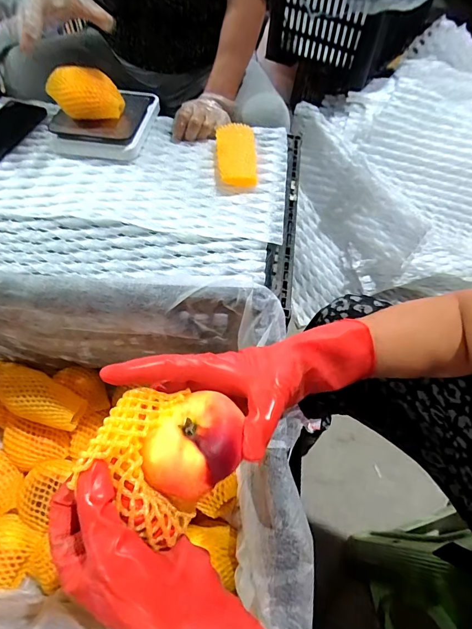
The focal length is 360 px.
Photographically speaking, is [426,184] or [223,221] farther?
[426,184]

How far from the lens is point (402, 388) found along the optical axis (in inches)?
16.18

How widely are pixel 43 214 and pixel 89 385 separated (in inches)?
10.43

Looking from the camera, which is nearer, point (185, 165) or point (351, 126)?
point (185, 165)

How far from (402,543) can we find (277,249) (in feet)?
1.718

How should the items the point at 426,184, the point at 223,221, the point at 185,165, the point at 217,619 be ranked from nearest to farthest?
1. the point at 217,619
2. the point at 223,221
3. the point at 185,165
4. the point at 426,184

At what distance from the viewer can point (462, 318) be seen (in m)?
0.357

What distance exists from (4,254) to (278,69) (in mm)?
1155

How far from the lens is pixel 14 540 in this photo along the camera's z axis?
0.447 m

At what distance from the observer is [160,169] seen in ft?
1.937

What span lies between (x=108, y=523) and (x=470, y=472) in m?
0.382

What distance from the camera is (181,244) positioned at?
1.691ft

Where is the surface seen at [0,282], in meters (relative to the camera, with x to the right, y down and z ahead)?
(-0.254, -0.035, 0.383)

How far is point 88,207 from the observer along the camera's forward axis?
53.4 centimetres

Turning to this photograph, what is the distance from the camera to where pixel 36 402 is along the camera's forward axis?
0.485 meters

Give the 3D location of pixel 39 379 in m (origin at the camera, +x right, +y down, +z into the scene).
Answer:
(-0.278, 0.092, 0.502)

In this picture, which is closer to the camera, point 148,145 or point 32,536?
point 32,536

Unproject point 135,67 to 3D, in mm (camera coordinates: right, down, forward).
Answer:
(-229, -561, 817)

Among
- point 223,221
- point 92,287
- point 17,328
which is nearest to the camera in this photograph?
point 92,287

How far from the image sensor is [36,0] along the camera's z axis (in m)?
0.454

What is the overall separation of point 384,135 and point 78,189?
2.673 feet

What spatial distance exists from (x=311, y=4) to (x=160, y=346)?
3.611 feet

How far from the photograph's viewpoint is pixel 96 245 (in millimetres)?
509
